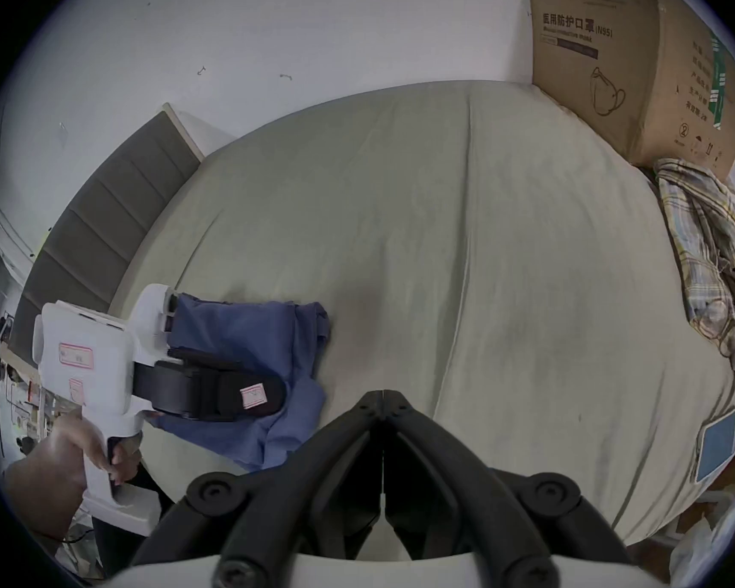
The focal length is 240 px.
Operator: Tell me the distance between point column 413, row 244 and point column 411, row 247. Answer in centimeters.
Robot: 0.5
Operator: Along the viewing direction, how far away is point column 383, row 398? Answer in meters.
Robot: 0.097
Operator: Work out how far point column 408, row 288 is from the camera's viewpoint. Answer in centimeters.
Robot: 24.0
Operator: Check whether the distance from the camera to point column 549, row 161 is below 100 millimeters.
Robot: No.
